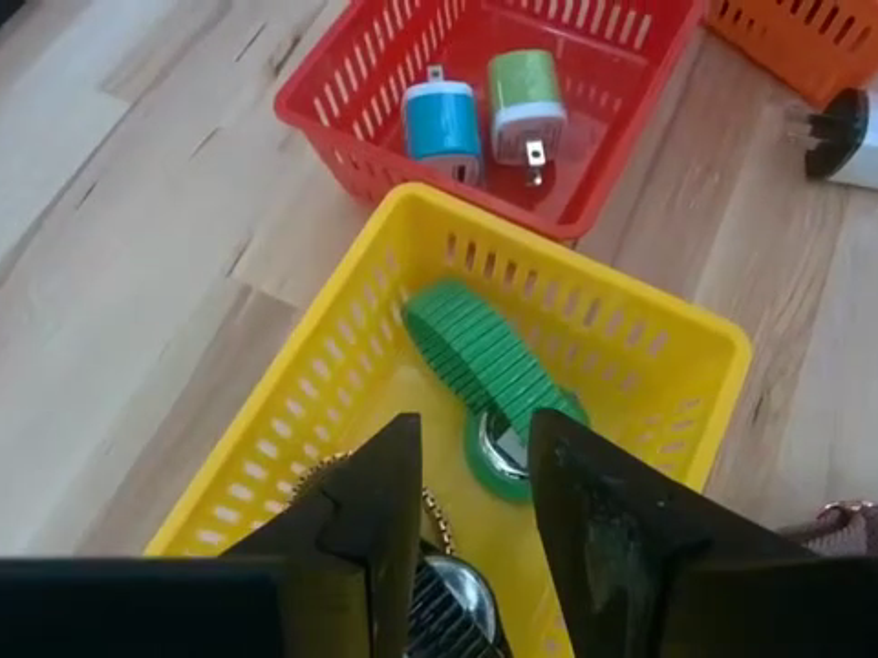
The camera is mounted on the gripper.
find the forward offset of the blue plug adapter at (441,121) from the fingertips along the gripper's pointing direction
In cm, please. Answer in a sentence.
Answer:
Moving straight along its axis, the tool tip reaches the level of the blue plug adapter at (441,121) after 14.1 centimetres.
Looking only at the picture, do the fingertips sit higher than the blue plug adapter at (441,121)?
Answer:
No.
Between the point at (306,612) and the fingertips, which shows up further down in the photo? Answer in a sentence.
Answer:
In the photo, the point at (306,612) appears further down.
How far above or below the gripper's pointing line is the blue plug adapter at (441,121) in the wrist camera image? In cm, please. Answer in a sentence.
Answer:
In the tool frame, the blue plug adapter at (441,121)'s up/down displacement from the approach line is 5.5 centimetres up.
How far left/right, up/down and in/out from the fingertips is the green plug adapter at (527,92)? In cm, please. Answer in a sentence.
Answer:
In the tool frame, the green plug adapter at (527,92) is offset from the fingertips by 2.8 centimetres right, 6.6 centimetres up and 14.8 centimetres forward.
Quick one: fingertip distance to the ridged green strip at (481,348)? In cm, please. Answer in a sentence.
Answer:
The distance from the fingertips to the ridged green strip at (481,348) is 7.1 centimetres.
